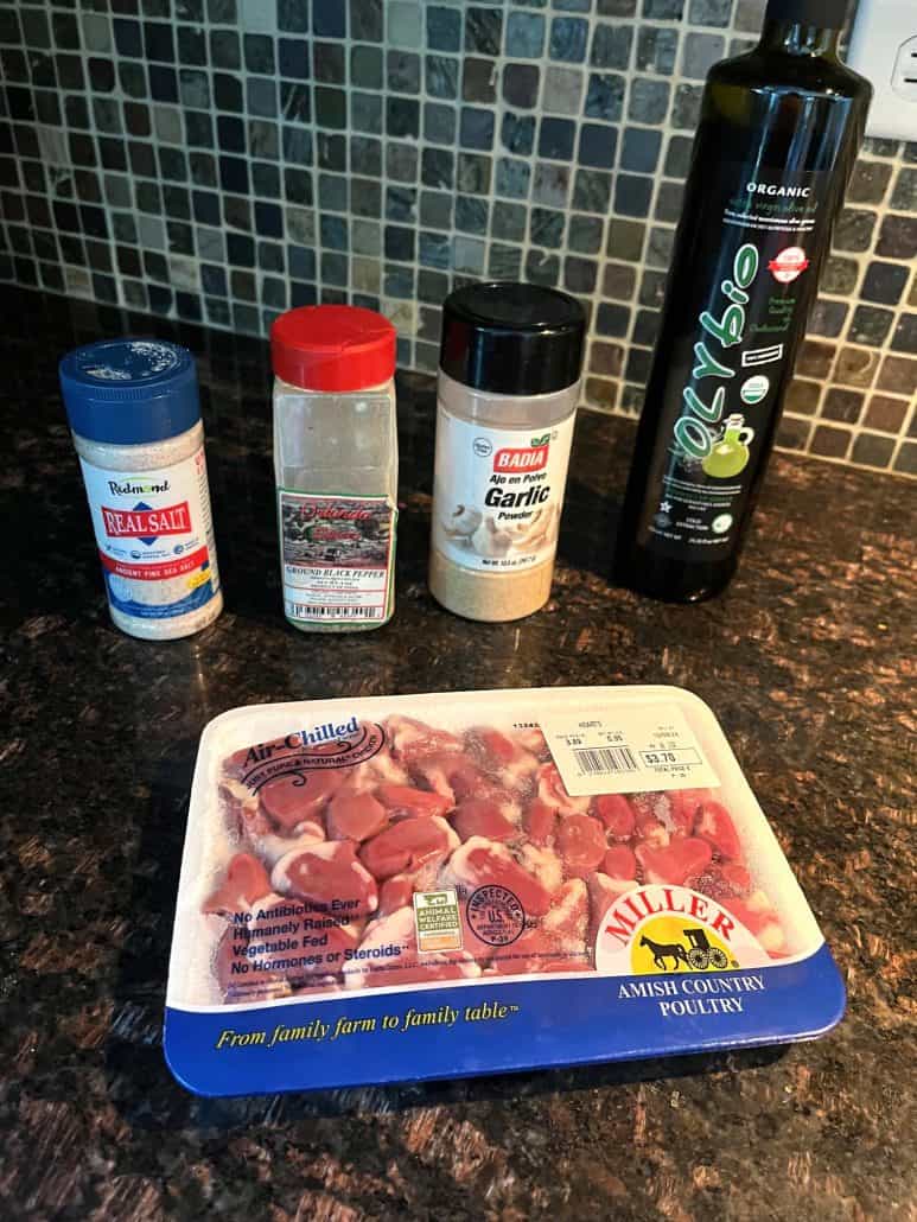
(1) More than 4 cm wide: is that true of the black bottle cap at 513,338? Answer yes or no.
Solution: yes
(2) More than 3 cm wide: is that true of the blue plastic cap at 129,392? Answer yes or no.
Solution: yes
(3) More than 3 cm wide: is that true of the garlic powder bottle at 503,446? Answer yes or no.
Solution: yes
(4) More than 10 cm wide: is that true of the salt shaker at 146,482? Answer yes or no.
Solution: no
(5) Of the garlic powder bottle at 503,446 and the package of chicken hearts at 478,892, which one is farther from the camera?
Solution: the garlic powder bottle
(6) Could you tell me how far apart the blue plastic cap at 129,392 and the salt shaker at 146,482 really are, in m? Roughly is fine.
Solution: around 0.04 m
